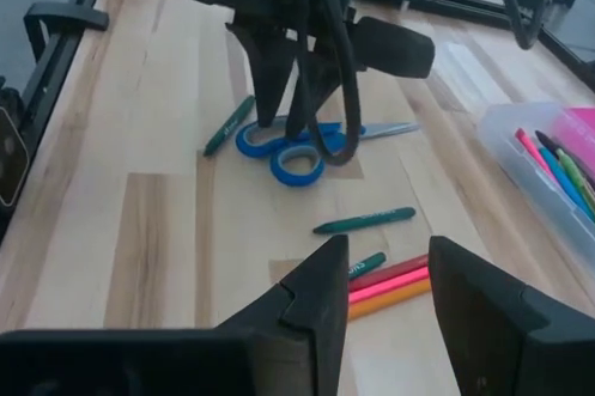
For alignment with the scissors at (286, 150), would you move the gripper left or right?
left
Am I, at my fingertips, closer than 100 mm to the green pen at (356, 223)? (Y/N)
N
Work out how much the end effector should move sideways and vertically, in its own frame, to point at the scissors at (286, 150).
65 mm left, then 29 mm down
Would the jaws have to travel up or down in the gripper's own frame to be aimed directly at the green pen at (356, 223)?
down
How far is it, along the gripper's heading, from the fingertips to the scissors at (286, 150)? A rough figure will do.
205 mm
